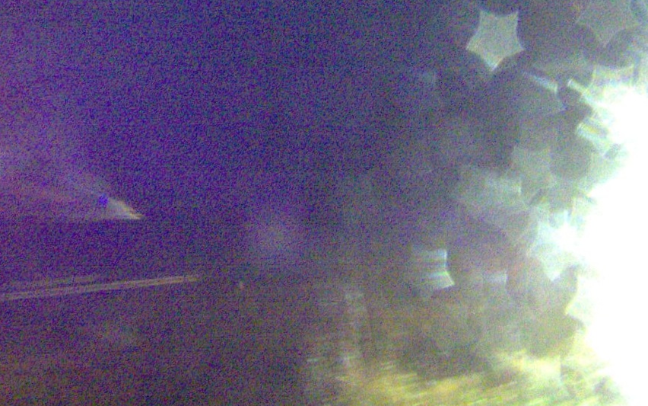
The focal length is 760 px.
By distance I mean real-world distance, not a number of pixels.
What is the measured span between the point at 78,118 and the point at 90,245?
5925 cm

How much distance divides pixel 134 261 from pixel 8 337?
34.1 meters

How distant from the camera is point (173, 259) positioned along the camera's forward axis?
6155cm

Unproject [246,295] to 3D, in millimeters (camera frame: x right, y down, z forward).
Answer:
(-3167, 3700, 31213)

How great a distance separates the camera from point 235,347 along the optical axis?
27.5 metres

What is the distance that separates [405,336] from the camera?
16631 millimetres

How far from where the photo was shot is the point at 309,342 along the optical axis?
74.1ft

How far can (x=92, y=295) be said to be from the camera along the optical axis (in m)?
35.5

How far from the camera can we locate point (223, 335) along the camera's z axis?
2476 centimetres

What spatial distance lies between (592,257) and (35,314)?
2319cm

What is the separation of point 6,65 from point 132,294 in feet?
43.5

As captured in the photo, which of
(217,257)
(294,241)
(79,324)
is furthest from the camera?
(294,241)

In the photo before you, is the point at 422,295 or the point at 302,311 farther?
the point at 302,311

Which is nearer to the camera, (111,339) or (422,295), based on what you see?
(422,295)

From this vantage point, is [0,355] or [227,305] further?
[227,305]

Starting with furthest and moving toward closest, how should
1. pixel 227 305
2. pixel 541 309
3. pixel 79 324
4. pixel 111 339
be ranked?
pixel 79 324
pixel 111 339
pixel 227 305
pixel 541 309

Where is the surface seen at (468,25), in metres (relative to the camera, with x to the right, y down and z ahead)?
(0.44, -0.52, 2.28)

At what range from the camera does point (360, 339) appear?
2148 cm

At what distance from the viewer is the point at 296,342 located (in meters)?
22.5

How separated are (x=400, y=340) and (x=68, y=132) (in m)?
12.3

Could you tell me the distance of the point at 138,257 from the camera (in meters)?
64.7

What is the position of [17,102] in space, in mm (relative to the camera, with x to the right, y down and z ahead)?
(-10075, -3179, 25200)

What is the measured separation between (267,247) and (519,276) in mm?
47843
